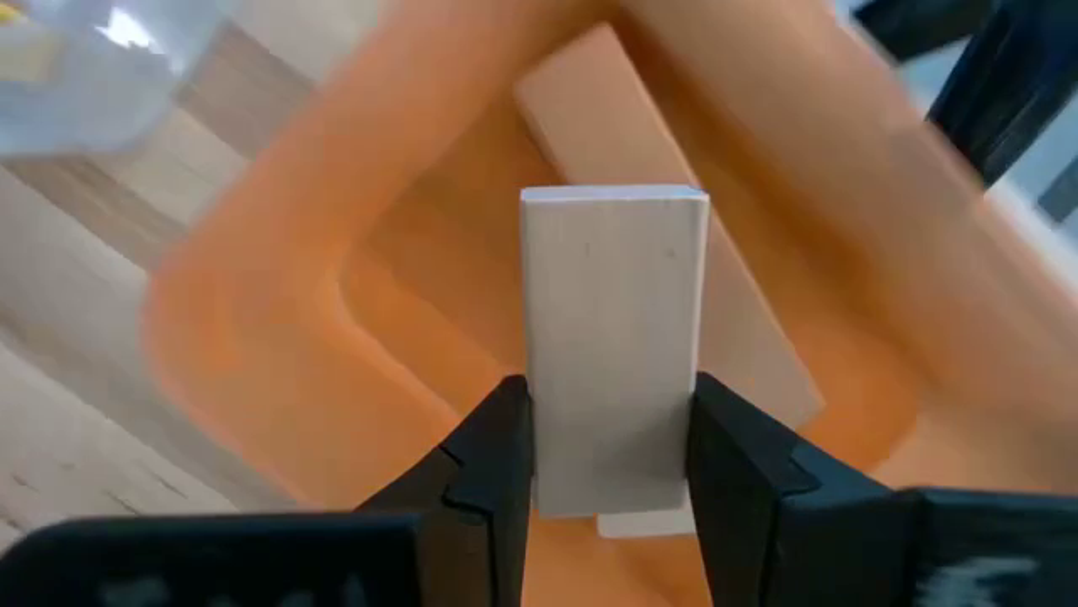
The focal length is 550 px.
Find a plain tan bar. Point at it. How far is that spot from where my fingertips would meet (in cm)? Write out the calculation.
Where the fingertips would meet: pixel (603, 397), depth ≈ 10.9 cm
Plain tan bar: pixel (613, 321), depth ≈ 9.3 cm
Ahead = object depth - fingertip depth = 9.3 - 10.9 = -1.6 cm
Right of the fingertips ≈ 0.0 cm
Down from the fingertips ≈ -1.6 cm
Straight-line distance = sqrt(ahead^2 + right^2 + down^2) = sqrt((-1.6)^2 + 0.0^2 + (-1.6)^2) = 2.3 cm
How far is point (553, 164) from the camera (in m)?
0.150
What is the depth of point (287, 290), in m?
0.145
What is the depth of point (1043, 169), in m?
0.167
